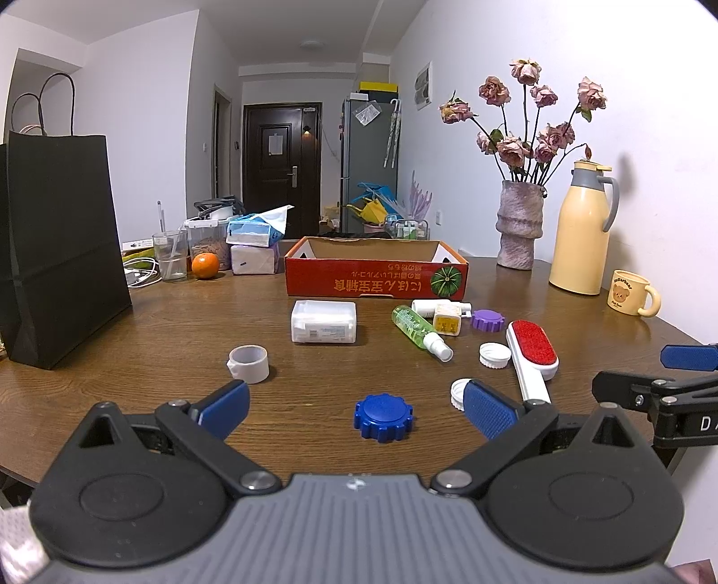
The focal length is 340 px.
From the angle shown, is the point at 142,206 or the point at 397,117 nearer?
the point at 142,206

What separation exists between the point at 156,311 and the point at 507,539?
60.7cm

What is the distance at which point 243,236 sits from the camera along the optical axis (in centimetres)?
70.0

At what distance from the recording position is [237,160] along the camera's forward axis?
431.5cm

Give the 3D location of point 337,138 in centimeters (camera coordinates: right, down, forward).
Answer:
(-30.4, -238.8, 456.8)

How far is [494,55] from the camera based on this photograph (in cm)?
120.8

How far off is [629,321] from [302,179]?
188.15 inches

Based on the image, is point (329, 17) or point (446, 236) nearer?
point (446, 236)

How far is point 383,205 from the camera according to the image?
2.897 meters

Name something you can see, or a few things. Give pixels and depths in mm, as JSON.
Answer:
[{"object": "red box", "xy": [376, 281], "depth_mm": 589}, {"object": "blue cap", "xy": [384, 417], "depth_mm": 276}]

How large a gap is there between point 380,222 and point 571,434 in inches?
111.95

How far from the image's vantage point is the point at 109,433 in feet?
0.243

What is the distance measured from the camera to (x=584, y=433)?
0.224ft

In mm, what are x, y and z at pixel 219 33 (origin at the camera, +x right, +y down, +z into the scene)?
(-1534, -2959, 2608)

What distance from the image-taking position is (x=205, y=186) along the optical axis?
122.78 inches

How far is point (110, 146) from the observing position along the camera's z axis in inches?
87.83

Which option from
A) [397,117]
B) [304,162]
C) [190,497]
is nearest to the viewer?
[190,497]

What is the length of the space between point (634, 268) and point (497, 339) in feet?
1.891
